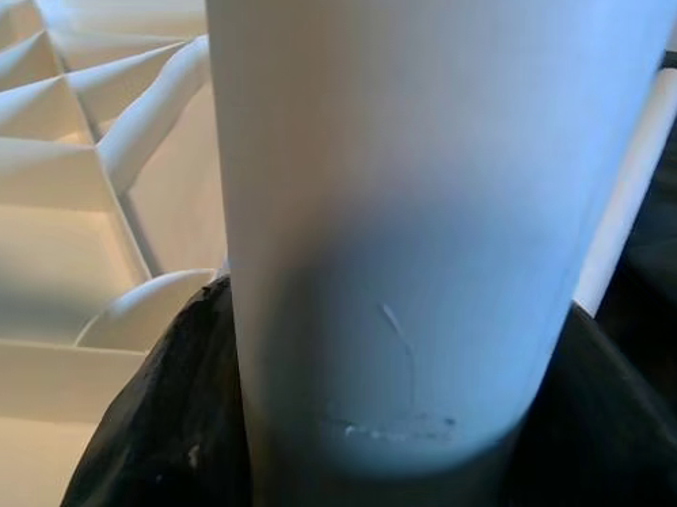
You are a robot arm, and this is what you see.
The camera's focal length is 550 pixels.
The spot at pixel (x=460, y=476) from the spot at pixel (x=297, y=338), distance? Give it in mm.
25 mm.
So how far is the spot at pixel (x=200, y=331) from the spot at pixel (x=471, y=294)? Give it in mm.
33 mm.
Are the camera and the spot at pixel (x=493, y=412) separated by more than 100 mm? (yes/no)
No.
